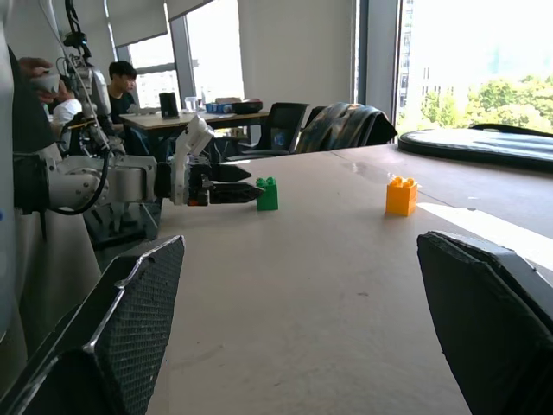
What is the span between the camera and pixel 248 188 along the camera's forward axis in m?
0.467

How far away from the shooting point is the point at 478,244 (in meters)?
0.081

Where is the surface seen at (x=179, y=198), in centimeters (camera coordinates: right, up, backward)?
(-11.8, 1.0, -43.7)

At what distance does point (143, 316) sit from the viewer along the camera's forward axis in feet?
0.237

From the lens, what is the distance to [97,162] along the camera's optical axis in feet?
1.396

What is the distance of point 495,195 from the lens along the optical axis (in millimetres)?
467

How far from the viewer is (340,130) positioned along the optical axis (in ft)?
3.282

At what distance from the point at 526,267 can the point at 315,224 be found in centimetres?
34.6

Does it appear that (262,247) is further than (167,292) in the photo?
Yes

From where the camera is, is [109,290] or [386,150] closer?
[109,290]

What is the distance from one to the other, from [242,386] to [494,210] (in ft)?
1.249

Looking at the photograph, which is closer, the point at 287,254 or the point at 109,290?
the point at 109,290

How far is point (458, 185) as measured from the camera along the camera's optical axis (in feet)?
1.703

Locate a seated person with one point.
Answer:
[124,81]

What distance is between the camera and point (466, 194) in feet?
1.584

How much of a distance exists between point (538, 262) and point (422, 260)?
296 mm

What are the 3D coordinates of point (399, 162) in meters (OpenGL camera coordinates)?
(0.256, 0.087, -0.683)

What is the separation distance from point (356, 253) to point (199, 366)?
0.616 feet
